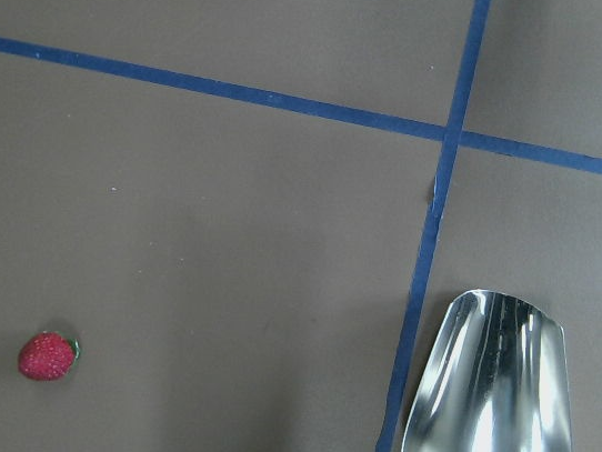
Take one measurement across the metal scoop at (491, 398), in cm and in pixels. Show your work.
Physical size: about 9.5 cm
Edge pixels: (413, 398), (568, 398)
Apparent size = 568 - 413 = 155 px
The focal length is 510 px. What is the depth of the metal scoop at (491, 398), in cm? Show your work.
Distance from the camera = focal length * physical size / apparent size = 510 * 9.5 / 155 = 31.3 cm
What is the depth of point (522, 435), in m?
0.310
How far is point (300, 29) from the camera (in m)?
0.343
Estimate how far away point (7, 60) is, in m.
0.354
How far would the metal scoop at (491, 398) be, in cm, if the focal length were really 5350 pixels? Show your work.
Distance from the camera = focal length * physical size / apparent size = 5350 * 9.5 / 155 = 327.9 cm
